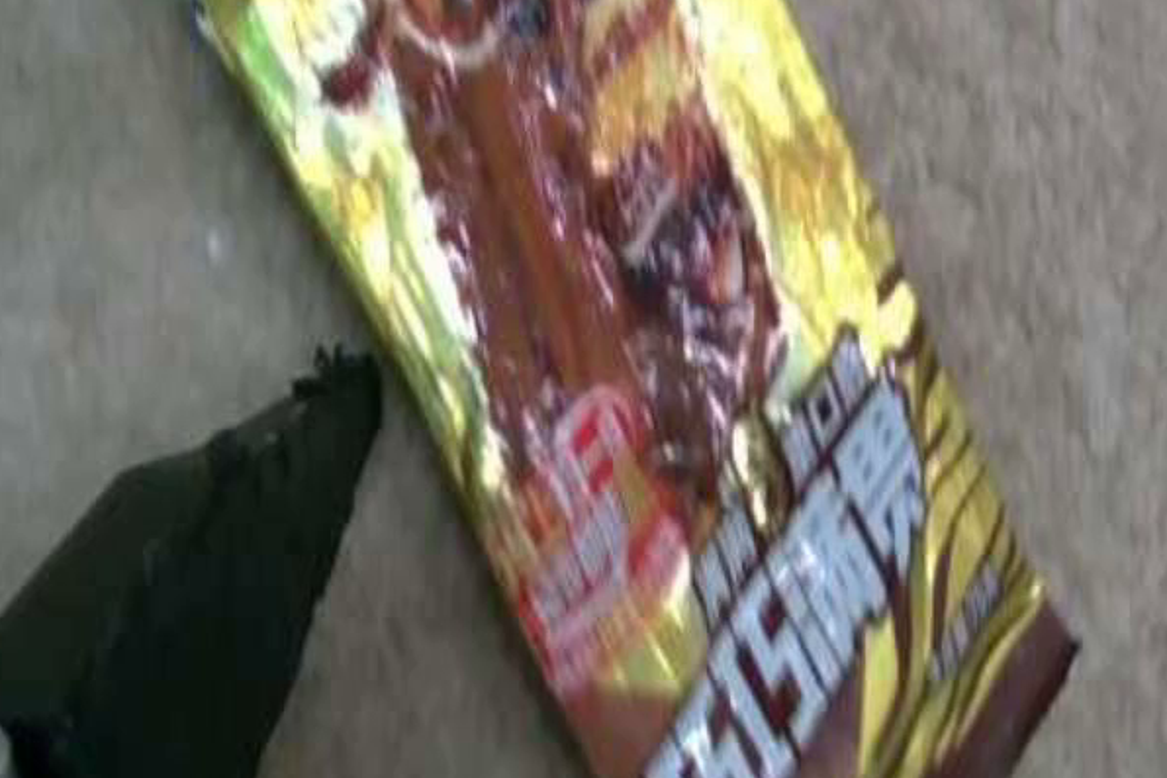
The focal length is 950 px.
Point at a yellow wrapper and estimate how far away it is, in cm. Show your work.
Pixel: (627, 324)
Edge pixels: (406, 377), (865, 179)
Apparent span = √((865 - 406)² + (377 - 179)²) = 500 px
Real span ≈ 6.9 cm
Distance = focal length · real span / apparent span = 950 · 6.9 / 500 = 13.1 cm
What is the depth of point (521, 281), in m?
0.116
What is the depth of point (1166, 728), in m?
0.168
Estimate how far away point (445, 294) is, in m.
0.111
